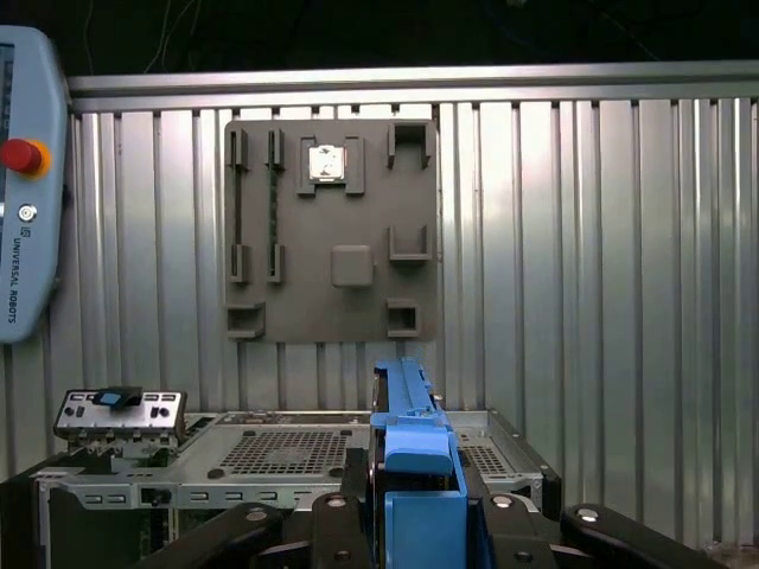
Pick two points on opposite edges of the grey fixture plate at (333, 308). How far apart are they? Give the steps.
Real size ≈ 22.1 cm
Edges: (328, 117), (332, 342)
Size in the image = √((332 - 328)² + (342 - 117)²) = 225 px
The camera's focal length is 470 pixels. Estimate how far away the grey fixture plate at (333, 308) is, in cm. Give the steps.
Depth = focal length · real size / size in the image = 470 · 22.1 / 225 = 46.2 cm
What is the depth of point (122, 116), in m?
0.465
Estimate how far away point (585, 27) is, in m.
1.293
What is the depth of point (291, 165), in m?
0.456
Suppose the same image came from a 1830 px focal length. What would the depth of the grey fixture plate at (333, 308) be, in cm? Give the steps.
Depth = focal length · real size / size in the image = 1830 · 22.1 / 225 = 179.7 cm
